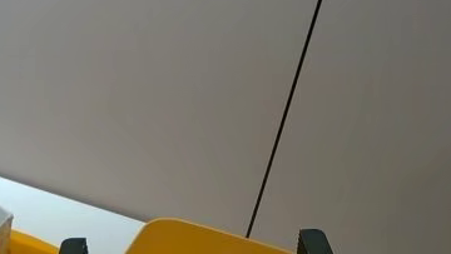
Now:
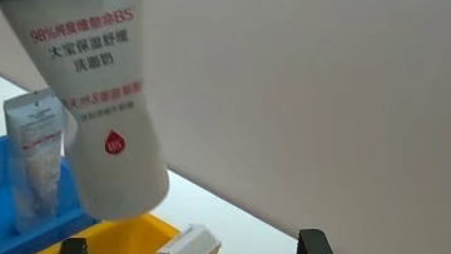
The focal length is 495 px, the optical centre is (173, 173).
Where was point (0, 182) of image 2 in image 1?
out of view
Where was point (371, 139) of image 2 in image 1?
[140, 103]
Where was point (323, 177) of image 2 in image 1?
[107, 144]
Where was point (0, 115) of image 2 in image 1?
out of view
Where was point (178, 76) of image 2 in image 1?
out of view
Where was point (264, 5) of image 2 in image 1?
out of view
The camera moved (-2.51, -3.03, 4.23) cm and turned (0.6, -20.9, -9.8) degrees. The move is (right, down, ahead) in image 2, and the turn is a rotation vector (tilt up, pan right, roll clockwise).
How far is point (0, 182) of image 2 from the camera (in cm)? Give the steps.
In image 1: out of view, so can't triangulate
Depth by eye ~ 61.1 cm
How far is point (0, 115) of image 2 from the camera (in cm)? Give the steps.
In image 1: out of view, so can't triangulate
Depth by eye ~ 78.7 cm
